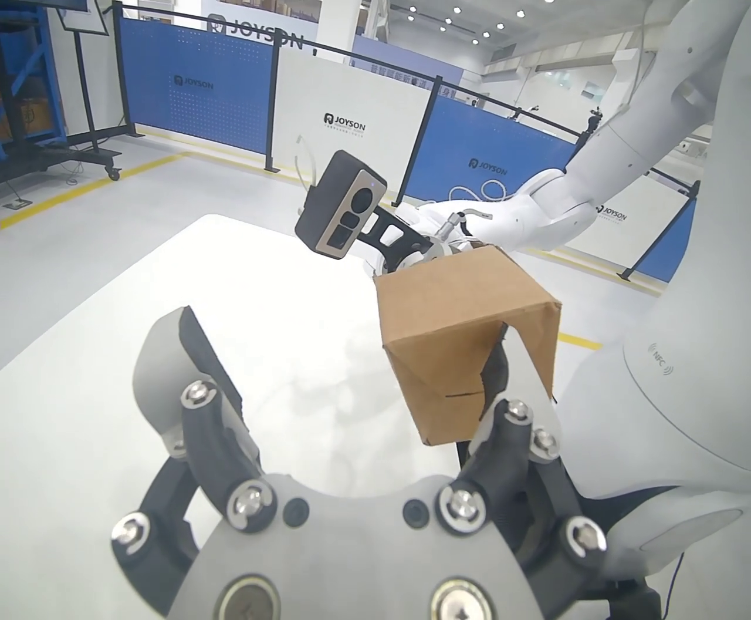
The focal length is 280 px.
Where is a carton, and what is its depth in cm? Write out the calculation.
Pixel: (464, 316)
Endpoints: (392, 368), (561, 310)
Apparent size = √((561 - 392)² + (368 - 310)²) = 179 px
Physical size ≈ 8.5 cm
Distance from the camera = focal length · physical size / apparent size = 280 · 8.5 / 179 = 13.3 cm
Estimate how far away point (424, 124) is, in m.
2.543
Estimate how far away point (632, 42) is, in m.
3.361
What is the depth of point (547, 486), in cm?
7.1
